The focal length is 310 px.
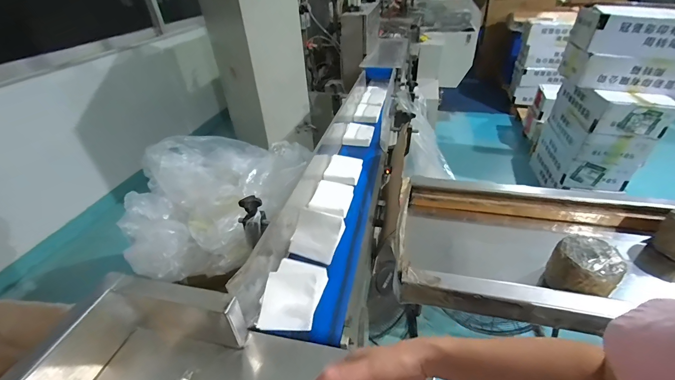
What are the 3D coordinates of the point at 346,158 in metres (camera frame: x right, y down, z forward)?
(0.027, -0.093, 0.909)

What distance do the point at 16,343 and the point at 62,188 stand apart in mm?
1677

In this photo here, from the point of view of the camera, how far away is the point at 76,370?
0.43 meters

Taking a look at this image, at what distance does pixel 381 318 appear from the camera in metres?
1.35

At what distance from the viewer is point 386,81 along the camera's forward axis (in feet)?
4.57

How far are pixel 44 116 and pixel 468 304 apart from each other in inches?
102.86

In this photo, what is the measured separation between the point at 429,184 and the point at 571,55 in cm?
190.9

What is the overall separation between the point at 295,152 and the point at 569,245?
0.96 metres

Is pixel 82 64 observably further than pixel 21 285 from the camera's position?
Yes

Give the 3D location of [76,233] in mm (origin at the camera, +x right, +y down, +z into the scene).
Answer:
(-1830, 305, 2152)

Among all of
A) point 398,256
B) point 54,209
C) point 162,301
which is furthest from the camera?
point 54,209

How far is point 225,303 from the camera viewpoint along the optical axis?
443mm

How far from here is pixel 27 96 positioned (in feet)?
6.09

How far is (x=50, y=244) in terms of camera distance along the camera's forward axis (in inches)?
78.91

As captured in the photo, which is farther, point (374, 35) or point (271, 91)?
point (374, 35)

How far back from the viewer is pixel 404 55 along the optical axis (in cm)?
202.1

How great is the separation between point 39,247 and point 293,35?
205.3cm

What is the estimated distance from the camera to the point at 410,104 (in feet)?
4.01

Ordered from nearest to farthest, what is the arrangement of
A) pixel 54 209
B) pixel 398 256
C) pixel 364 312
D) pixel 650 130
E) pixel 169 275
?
pixel 398 256 → pixel 364 312 → pixel 169 275 → pixel 650 130 → pixel 54 209

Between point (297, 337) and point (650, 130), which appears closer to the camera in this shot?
point (297, 337)

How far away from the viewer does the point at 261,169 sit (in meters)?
1.21

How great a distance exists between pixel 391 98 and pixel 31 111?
2.20m

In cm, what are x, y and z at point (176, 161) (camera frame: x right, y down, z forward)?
(-62.0, -10.8, 118.5)
